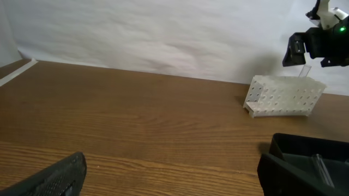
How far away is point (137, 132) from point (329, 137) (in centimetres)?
44.8

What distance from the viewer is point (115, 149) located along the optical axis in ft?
1.064

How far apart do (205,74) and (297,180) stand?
1.916ft

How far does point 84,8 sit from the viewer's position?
0.552 metres

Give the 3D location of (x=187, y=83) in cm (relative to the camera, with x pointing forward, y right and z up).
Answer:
(59.7, 5.8, 5.0)

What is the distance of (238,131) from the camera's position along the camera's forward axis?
403 millimetres

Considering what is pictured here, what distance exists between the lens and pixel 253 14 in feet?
1.731

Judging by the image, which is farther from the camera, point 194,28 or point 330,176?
point 194,28

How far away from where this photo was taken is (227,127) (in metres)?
0.411

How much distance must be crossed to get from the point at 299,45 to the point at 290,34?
227mm

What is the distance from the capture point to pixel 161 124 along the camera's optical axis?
0.399 metres

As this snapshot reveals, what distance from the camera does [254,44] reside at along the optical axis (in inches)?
22.39

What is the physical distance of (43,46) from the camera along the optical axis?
2.051 feet

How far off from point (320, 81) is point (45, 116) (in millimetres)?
833

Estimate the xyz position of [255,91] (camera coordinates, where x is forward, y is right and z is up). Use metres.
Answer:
(0.450, 0.217, 0.017)

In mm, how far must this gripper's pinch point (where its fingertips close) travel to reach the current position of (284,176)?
53

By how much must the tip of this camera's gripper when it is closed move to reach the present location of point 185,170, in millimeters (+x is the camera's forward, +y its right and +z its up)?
(203, 25, -86)

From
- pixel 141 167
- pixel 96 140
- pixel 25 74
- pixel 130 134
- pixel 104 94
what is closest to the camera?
pixel 141 167

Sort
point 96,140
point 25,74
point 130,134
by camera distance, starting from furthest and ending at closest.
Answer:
point 25,74 > point 130,134 > point 96,140

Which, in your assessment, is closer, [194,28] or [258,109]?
[258,109]

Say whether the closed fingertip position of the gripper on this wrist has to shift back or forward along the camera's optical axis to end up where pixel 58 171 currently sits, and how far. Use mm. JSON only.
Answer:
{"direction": "back", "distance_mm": 20}

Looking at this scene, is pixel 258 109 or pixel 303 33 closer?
pixel 303 33

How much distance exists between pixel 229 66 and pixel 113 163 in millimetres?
488

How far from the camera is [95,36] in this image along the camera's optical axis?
592mm

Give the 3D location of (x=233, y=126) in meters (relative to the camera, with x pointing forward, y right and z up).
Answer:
(0.415, 0.148, -0.067)

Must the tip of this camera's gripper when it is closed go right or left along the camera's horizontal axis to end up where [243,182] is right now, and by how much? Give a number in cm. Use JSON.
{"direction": "right", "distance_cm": 12.0}

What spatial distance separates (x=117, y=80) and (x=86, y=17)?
227 mm
